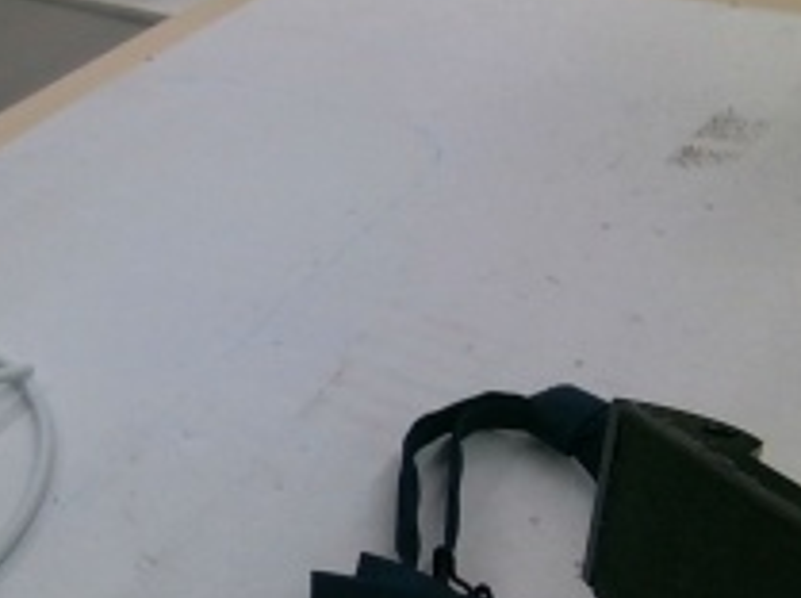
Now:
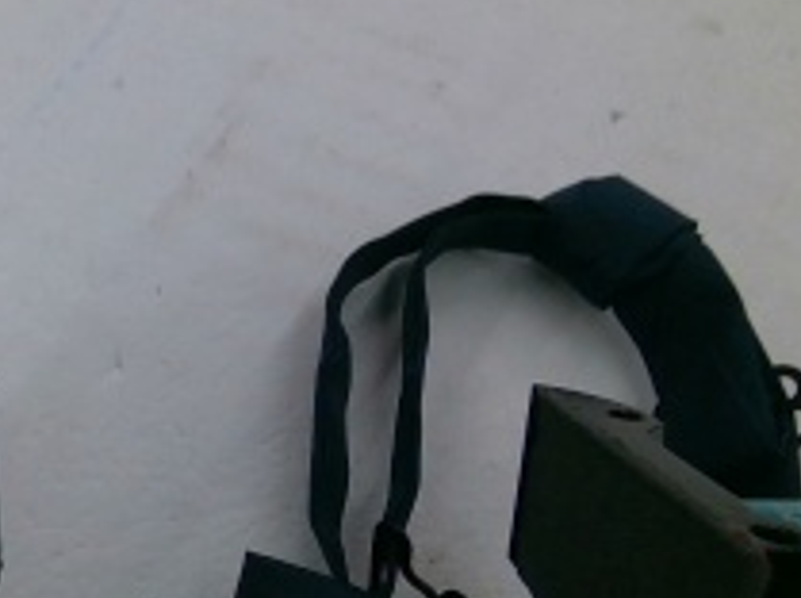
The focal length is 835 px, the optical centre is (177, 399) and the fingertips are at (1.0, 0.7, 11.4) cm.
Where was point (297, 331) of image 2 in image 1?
[386, 471]
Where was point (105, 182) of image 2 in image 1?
[270, 392]
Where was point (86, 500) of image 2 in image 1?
[260, 556]
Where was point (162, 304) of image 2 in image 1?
[305, 456]
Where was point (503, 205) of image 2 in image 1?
[503, 398]
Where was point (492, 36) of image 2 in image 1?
[501, 320]
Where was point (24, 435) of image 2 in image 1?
[220, 522]
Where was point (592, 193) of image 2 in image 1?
[556, 393]
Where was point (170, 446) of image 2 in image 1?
[311, 529]
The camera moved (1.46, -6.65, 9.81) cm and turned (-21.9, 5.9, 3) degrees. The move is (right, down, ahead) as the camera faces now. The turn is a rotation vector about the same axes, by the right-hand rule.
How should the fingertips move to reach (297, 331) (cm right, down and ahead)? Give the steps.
In image 1: (386, 471)
Lens distortion: small
With the camera's turn undone = (386, 471) rotated by (21.9, -5.9, -3) degrees = (298, 137)
Shift in y = 137 - 331 = -194 px
Pixels from centre = 137 - 399 = -262 px
Depth = (focal length × move down - pixels from centre × move ahead) / shift = (835 × (-6.65) - (-262) × 9.81) / (-194) = (-5552.75 - (-2570.22)) / (-194) = -2982.53 / (-194) = 15.4 cm
Right of the camera = (x - centre x) × depth / focal length = (297 - 177) × 15.4 / 835 = 2.2 cm
Down from the camera = (y - centre y) × depth / focal length = (331 - 399) × 15.4 / 835 = -1.3 cm
Offset = (right, down, depth) - fingertips = (2.2, -1.3, 15.4) - (1.0, 0.7, 11.4) = (1.2, -2.0, 4.0) cm
Would closing now pinch that exact spot? no
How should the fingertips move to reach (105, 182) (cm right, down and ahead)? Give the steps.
In image 1: (270, 392)
Lens distortion: small
With the camera's turn undone = (270, 392) rotated by (21.9, -5.9, -3) degrees = (177, 53)
Shift in y = 53 - 182 = -129 px
Pixels from centre = 53 - 399 = -346 px
Depth = (focal length × move down - pixels from centre × move ahead) / shift = (835 × (-6.65) - (-346) × 9.81) / (-129) = (-5552.75 - (-3394.26)) / (-129) = -2158.49 / (-129) = 16.7 cm
Right of the camera = (x - centre x) × depth / focal length = (105 - 177) × 16.7 / 835 = -1.4 cm
Down from the camera = (y - centre y) × depth / focal length = (182 - 399) × 16.7 / 835 = -4.3 cm
Offset = (right, down, depth) - fingertips = (-1.4, -4.3, 16.7) - (1.0, 0.7, 11.4) = (-2.4, -5.0, 5.3) cm
Would closing now pinch that exact spot? no
